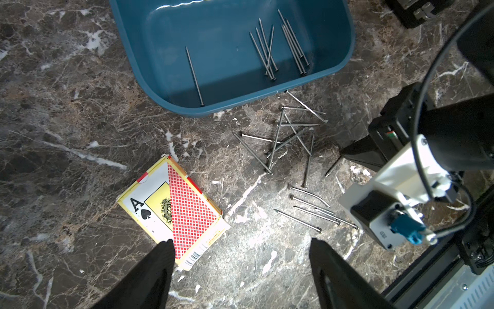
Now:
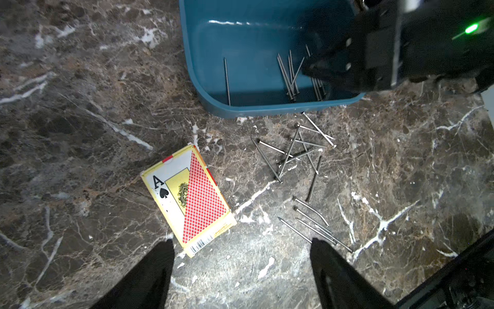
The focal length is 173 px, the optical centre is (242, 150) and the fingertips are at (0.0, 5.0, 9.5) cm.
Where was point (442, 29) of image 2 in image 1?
out of view
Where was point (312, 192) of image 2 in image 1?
[308, 176]
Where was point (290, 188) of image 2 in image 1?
[283, 176]
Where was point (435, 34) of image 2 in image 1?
out of view
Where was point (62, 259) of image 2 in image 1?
[58, 298]
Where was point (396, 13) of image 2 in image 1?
out of view
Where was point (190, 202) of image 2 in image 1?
[176, 217]
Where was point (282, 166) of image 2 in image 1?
[271, 156]
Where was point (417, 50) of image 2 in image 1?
out of view
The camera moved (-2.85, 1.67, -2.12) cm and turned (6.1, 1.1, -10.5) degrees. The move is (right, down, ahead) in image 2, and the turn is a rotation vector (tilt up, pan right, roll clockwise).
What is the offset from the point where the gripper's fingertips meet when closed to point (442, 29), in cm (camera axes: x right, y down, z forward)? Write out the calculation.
Same point in image 1: out of view, so can't triangulate
Depth ~ 12.9 cm
Right of the camera ~ 14.9 cm
Down from the camera ~ -8.4 cm
From the fingertips = (right, down, depth) - fingertips = (14.9, -8.4, 12.9) - (0.0, 5.0, 9.5) = (14.9, -13.4, 3.4) cm
Between the fingers? no
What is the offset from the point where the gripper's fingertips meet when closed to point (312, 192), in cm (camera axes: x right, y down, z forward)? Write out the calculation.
Same point in image 1: (308, 176)
Lens distortion: small
With the camera's turn undone = (308, 176) rotated by (-6.1, -1.1, 10.5) degrees = (298, 207)
Parallax in y = 207 - 192 = 15 px
Pixels from centre = 207 - 150 = 57 px
Depth = (focal length * move down - pixels from centre * move ahead) / parallax = (173 * 1.67 - 57 * (-2.12)) / 15 = (288.91 - (-120.84)) / 15 = 409.75 / 15 = 27.3 cm
Right of the camera ~ 11.1 cm
Down from the camera ~ 6.3 cm
From the fingertips = (right, down, depth) - fingertips = (11.1, 6.3, 27.3) - (0.0, 5.0, 9.5) = (11.1, 1.3, 17.8) cm
Between the fingers? no
